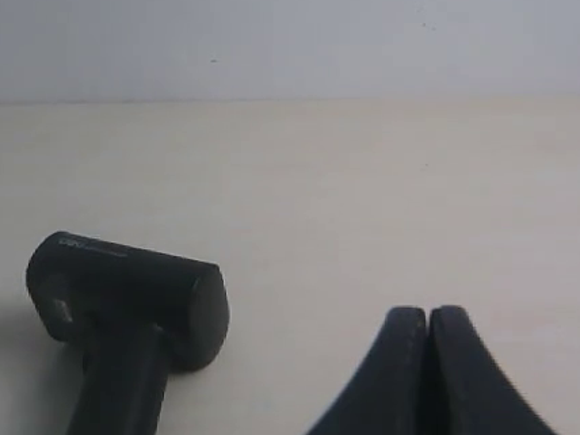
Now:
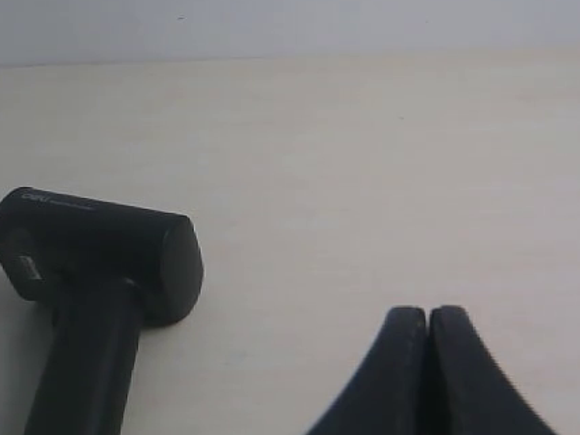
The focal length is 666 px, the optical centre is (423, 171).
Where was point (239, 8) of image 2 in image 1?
[270, 54]
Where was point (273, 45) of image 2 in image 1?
[301, 89]
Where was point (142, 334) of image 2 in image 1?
[170, 379]
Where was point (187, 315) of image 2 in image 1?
[213, 360]
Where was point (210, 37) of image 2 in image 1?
[241, 81]
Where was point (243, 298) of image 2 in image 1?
[266, 345]
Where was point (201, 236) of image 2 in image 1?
[227, 280]
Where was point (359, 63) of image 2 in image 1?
[384, 108]
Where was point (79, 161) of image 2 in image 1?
[111, 202]
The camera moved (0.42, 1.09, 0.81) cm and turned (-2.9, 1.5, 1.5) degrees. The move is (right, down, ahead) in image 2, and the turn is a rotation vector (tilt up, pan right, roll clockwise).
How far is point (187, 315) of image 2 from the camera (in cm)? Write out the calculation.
In image 1: (213, 360)
Lens distortion: small
Corrected for the turn = (213, 360) rotated by (2.9, -1.5, -1.5) degrees = (201, 331)
Parallax in y = 331 - 315 = 16 px
Pixels from centre = 331 - 171 = 160 px
Depth = (focal length * move down - pixels from centre * move ahead) / parallax = (666 * 1.09 - 160 * 0.81) / 16 = (725.94 - 129.6) / 16 = 596.34 / 16 = 37.3 cm
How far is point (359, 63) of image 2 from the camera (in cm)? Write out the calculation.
In image 1: (384, 108)
Lens distortion: small
Corrected for the turn = (384, 108) rotated by (2.9, -1.5, -1.5) degrees = (364, 75)
Parallax in y = 75 - 63 = 12 px
Pixels from centre = 75 - 171 = -96 px
Depth = (focal length * move down - pixels from centre * move ahead) / parallax = (666 * 1.09 - (-96) * 0.81) / 12 = (725.94 - (-77.76)) / 12 = 803.7 / 12 = 67.0 cm
